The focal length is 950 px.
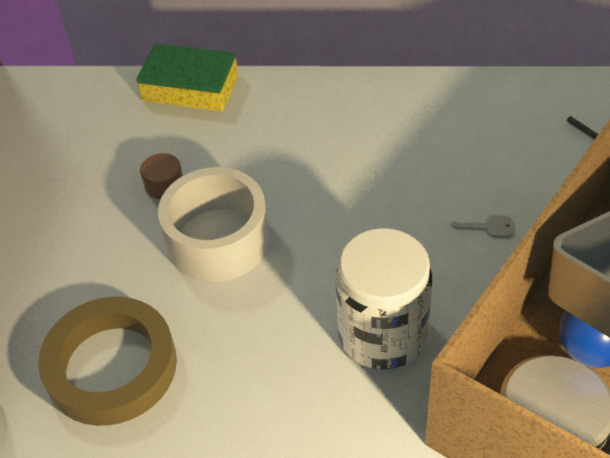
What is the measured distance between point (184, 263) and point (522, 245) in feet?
0.99

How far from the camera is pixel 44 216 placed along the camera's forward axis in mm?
912

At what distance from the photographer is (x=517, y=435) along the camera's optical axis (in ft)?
2.11

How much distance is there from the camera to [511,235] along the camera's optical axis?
2.833 ft

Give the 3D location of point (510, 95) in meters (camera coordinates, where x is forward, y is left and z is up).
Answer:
(0.981, -0.211, 0.137)

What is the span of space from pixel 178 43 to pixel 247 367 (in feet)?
2.22

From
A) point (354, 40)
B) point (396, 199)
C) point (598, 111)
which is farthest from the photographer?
point (354, 40)

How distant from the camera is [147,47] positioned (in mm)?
1351

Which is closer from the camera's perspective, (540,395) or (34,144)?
(540,395)

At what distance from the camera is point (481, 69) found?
39.71 inches

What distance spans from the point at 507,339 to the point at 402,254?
0.435ft

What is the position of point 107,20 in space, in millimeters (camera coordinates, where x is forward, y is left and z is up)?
(1318, 273, 287)

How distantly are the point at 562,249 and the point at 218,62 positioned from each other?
0.45 metres

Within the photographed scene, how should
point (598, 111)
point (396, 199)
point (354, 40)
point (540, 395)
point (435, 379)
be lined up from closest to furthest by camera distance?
point (435, 379), point (540, 395), point (396, 199), point (598, 111), point (354, 40)

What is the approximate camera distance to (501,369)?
2.541ft

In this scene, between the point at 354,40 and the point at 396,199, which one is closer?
the point at 396,199

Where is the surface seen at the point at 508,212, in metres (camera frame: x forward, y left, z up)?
(0.882, -0.188, 0.015)

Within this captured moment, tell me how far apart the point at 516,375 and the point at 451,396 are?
9.2 centimetres

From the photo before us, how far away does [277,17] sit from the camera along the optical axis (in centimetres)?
129.4

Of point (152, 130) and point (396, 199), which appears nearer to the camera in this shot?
point (396, 199)

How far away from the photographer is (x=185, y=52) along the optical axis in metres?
1.00

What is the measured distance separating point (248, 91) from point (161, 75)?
0.09 meters

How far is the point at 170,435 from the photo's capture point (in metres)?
0.76
